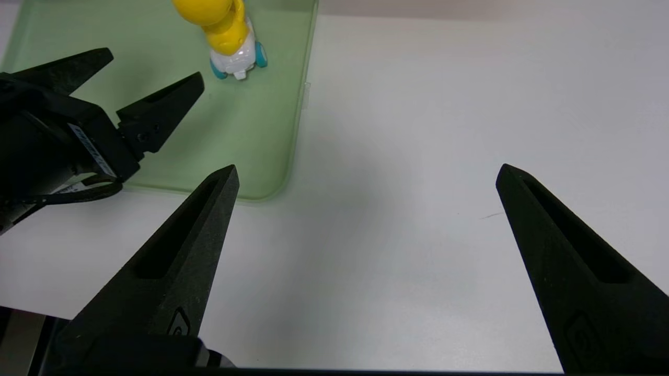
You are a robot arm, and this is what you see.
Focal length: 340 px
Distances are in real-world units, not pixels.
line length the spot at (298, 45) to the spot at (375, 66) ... 9 cm.
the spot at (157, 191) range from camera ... 36 cm.
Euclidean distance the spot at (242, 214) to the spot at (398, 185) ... 16 cm.
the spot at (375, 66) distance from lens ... 36 cm.
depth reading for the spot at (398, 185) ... 33 cm.
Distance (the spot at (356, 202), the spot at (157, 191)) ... 22 cm.
